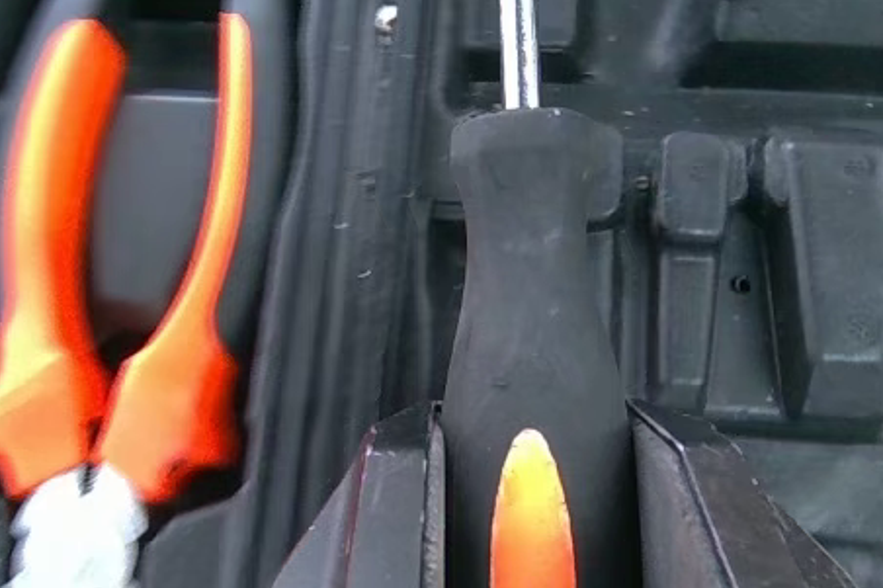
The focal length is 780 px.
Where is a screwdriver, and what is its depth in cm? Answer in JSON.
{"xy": [544, 575], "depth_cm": 7.6}
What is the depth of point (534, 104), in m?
0.091
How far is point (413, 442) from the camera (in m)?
0.080
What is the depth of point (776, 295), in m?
0.134
